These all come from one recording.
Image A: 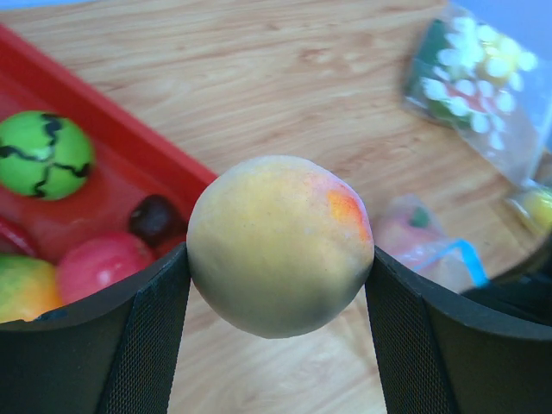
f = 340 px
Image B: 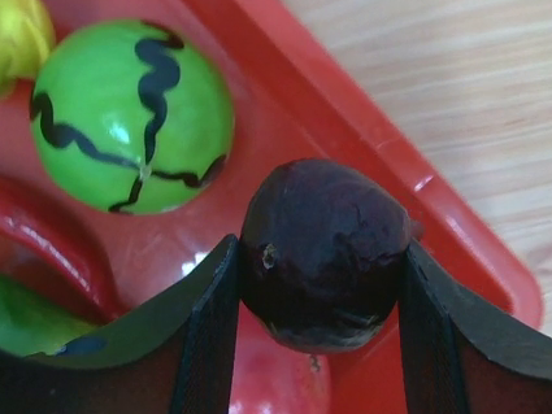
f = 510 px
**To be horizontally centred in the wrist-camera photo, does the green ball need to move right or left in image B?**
right

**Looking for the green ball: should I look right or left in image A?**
left

